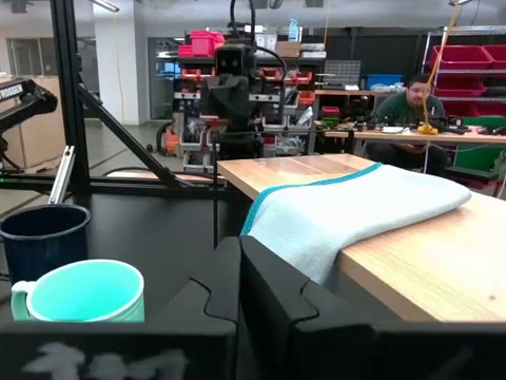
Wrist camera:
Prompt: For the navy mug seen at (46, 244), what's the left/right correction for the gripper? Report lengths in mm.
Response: left by 179

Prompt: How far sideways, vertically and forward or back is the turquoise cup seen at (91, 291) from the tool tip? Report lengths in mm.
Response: left by 110, then down by 131, then forward by 152

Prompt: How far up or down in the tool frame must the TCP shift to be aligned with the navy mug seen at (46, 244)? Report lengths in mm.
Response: down by 125

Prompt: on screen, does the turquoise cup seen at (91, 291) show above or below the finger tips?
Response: below

